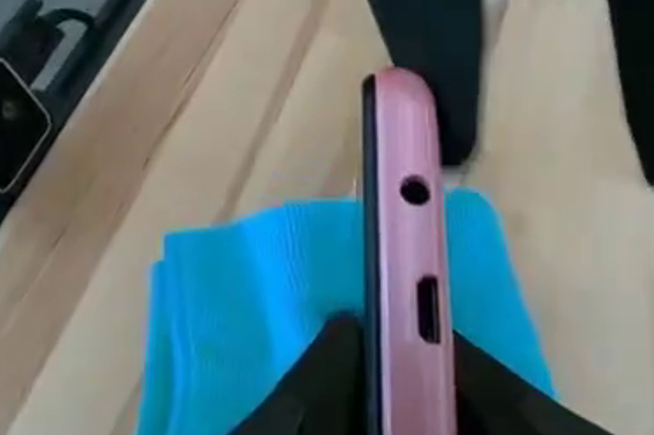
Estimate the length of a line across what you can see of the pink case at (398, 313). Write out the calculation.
Actual span ≈ 1.0 cm
Edge pixels: (367, 315), (449, 311)
Span in the image = √((449 - 367)² + (315 - 311)²) = 82 px
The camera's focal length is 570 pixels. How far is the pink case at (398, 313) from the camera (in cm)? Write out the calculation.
Distance from the camera = focal length · actual span / span in the image = 570 · 1.0 / 82 = 7.0 cm
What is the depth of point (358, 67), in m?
0.262
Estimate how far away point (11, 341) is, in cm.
21.3
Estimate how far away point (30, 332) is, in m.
0.215
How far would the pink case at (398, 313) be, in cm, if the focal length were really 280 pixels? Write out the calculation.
Distance from the camera = focal length · actual span / span in the image = 280 · 1.0 / 82 = 3.4 cm
